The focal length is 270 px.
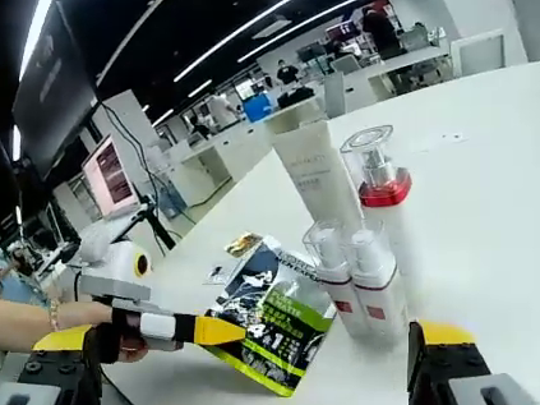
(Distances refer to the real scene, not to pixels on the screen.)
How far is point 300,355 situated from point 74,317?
0.769 feet

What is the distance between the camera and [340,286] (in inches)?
7.77

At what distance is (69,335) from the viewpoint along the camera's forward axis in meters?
0.08

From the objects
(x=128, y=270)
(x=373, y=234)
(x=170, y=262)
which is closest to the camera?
(x=373, y=234)

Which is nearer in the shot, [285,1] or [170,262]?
[170,262]

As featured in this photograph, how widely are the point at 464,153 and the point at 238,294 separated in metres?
0.44

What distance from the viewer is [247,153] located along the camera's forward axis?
3022 millimetres

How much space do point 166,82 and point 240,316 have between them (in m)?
5.82

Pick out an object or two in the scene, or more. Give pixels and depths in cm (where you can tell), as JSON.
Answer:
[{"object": "white tube", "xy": [313, 171], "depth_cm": 22.1}, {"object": "sachet", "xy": [275, 312], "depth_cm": 25.7}, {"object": "clear cap", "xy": [377, 178]}]

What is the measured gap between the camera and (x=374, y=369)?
0.19 m

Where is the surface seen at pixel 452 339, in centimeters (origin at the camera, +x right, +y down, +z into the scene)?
(6.5, 4.7, 7.0)

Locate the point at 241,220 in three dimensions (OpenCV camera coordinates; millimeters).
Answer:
(-68, 43, 650)

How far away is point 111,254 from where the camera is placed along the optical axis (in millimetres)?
249

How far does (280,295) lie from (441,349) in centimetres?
21.4

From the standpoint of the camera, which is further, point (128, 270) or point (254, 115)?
point (254, 115)

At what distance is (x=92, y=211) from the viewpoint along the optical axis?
4.68m

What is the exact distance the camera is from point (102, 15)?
2067 millimetres

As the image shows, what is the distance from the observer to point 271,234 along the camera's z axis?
1.679 ft
